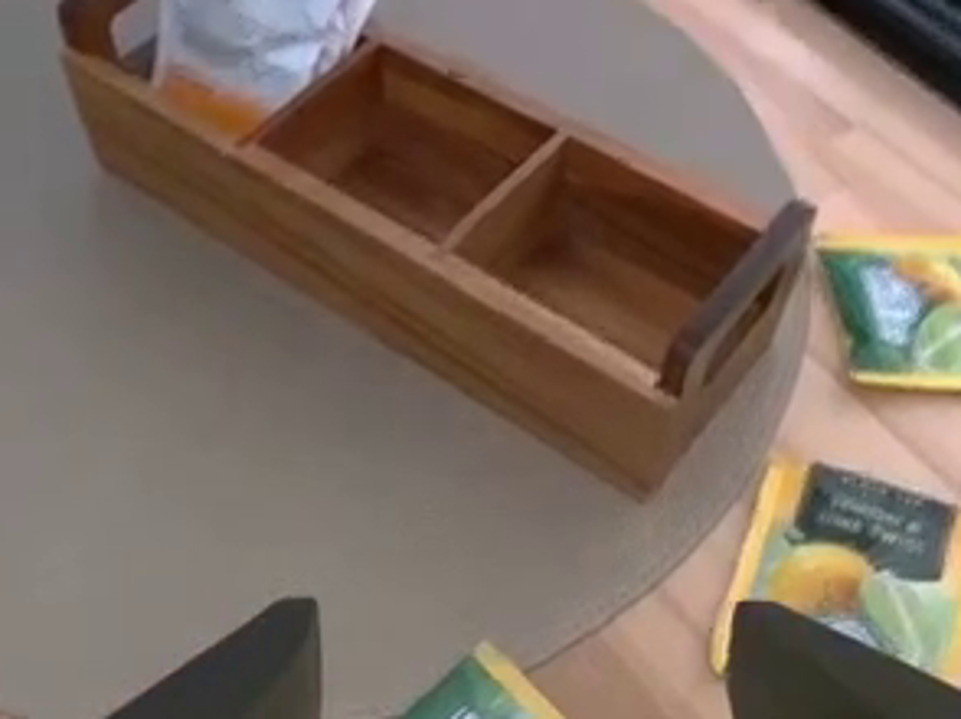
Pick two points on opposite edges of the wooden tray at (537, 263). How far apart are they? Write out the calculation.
Real size ≈ 8.8 cm
Opposite edges: (357, 319), (459, 71)
Apparent size = √((459 − 357)² + (319 − 71)²) = 268 px
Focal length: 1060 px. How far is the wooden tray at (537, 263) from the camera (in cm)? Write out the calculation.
Distance = focal length × real size ÷ apparent size = 1060 × 8.8 ÷ 268 = 34.8 cm
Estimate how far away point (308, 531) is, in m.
0.314
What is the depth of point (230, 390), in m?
0.341
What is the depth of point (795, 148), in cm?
39.7
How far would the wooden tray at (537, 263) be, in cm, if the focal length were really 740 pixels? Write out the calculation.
Distance = focal length × real size ÷ apparent size = 740 × 8.8 ÷ 268 = 24.3 cm
